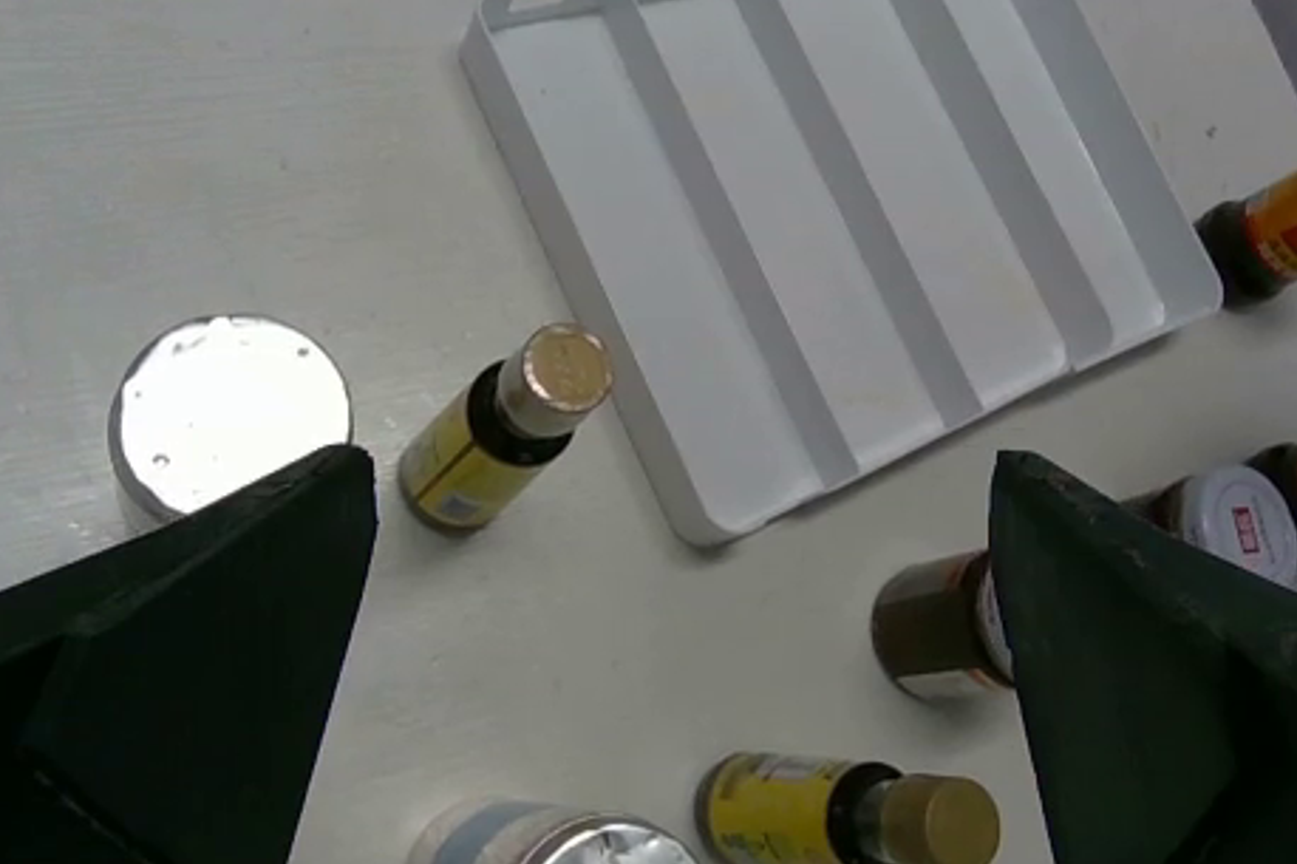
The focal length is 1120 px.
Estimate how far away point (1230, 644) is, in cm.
8.0
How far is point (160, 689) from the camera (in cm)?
9.5
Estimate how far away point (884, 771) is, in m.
0.370
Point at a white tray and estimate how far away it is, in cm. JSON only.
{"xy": [839, 179], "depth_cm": 57.3}
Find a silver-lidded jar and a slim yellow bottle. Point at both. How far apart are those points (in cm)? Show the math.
Silver-lidded jar: at (230, 395), depth ≈ 28.3 cm
Slim yellow bottle: at (499, 434), depth ≈ 35.1 cm
Gap across the image ≈ 5.8 cm
Depth gap = 35.1 - 28.3 = 6.8 cm
Straight-line distance = √(gap across the image² + depth gap²) = √(5.8² + 6.8²) = 8.9 cm
